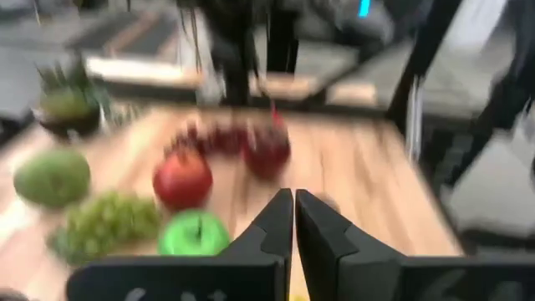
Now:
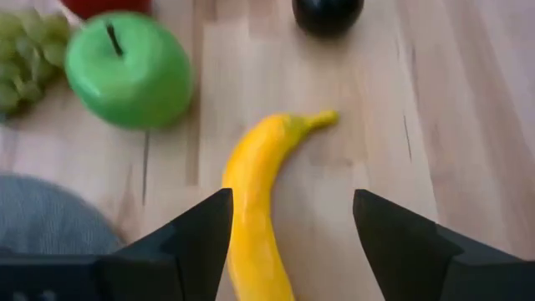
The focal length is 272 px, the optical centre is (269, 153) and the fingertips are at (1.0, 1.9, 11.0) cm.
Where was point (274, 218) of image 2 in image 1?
out of view
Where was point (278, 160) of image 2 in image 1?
out of view
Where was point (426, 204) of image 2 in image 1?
out of view
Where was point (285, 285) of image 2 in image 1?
out of view
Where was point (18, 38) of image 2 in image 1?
[124, 212]
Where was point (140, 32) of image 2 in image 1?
[213, 229]
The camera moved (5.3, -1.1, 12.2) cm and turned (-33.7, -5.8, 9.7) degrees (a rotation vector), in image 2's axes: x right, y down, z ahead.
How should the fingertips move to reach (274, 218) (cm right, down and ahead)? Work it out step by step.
In image 1: out of view, so can't triangulate
Estimated depth ≈ 19.7 cm
Right of the camera = (x - centre x) × depth / focal length = (274 - 269) × 19.7 / 272 = 0.4 cm
Down from the camera = (y - centre y) × depth / focal length = (218 - 153) × 19.7 / 272 = 4.7 cm
Offset = (right, down, depth) - fingertips = (0.4, 4.7, 19.7) - (1.0, 1.9, 11.0) = (-0.6, 2.8, 8.7) cm
Between the fingers? no
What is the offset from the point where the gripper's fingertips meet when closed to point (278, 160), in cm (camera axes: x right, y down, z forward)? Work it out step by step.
In image 1: out of view, so can't triangulate
Estimated depth ≈ 19.4 cm
Right of the camera = (x - centre x) × depth / focal length = (278 - 269) × 19.4 / 272 = 0.6 cm
Down from the camera = (y - centre y) × depth / focal length = (160 - 153) × 19.4 / 272 = 0.5 cm
Offset = (right, down, depth) - fingertips = (0.6, 0.5, 19.4) - (1.0, 1.9, 11.0) = (-0.4, -1.4, 8.4) cm
Between the fingers? no
